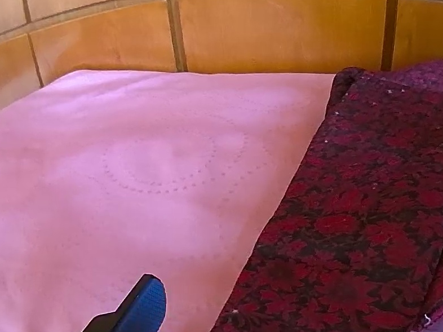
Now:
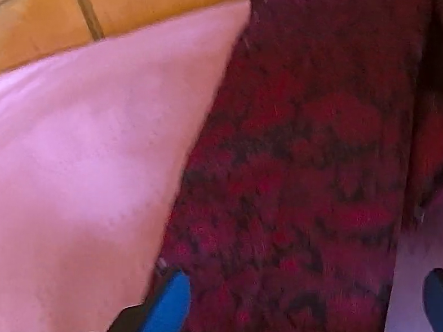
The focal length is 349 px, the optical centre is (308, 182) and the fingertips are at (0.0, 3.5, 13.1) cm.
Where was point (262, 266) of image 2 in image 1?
out of view
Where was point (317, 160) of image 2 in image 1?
[367, 272]
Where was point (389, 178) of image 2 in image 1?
[413, 297]
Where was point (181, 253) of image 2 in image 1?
[248, 307]
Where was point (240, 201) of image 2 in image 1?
[304, 284]
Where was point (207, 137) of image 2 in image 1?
[282, 220]
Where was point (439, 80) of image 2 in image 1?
out of view
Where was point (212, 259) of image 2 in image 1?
[274, 318]
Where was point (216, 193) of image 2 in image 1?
[284, 270]
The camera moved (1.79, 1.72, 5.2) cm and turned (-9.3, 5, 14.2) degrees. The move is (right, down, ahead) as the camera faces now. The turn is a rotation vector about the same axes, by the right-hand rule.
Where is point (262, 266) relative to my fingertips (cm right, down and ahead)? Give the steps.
Match in image 1: out of view, so can't triangulate
Depth ≈ 13.1 cm
Right of the camera ≈ -1.8 cm
Down from the camera ≈ 3.3 cm
Offset = (right, down, depth) - fingertips = (-1.8, 3.3, 13.1) - (0.0, 3.5, 13.1) = (-1.8, -0.2, 0.0) cm
Between the fingers? yes
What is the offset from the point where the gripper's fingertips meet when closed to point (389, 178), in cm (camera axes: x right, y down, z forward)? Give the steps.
Match in image 1: (413, 297)
Lens distortion: too large to triangulate
Depth ≈ 14.4 cm
Right of the camera = (x - centre x) · depth / focal length = (389 - 308) · 14.4 / 349 = 3.3 cm
Down from the camera = (y - centre y) · depth / focal length = (178 - 182) · 14.4 / 349 = -0.2 cm
Offset = (right, down, depth) - fingertips = (3.3, -0.2, 14.4) - (0.0, 3.5, 13.1) = (3.3, -3.7, 1.3) cm
Between the fingers? no
